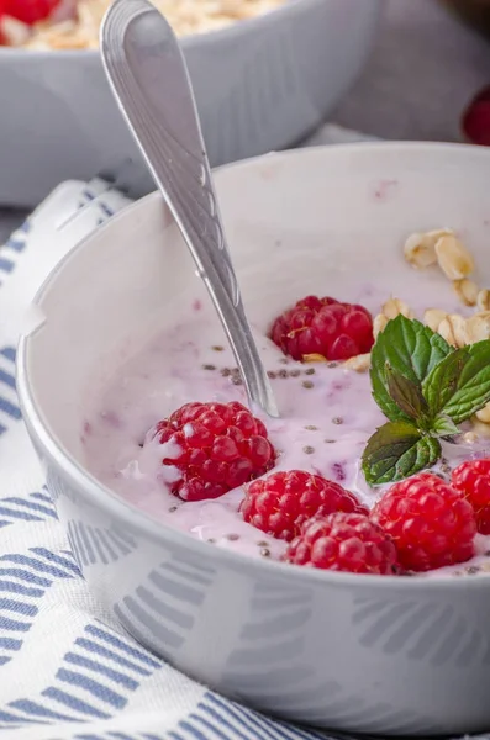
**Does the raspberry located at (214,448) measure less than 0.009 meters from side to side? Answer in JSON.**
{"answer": false}

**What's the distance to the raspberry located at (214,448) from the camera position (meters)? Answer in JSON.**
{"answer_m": 0.343}

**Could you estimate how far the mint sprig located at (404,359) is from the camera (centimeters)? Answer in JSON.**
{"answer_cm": 36.5}

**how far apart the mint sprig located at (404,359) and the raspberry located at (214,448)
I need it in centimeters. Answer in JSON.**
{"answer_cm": 4.4}

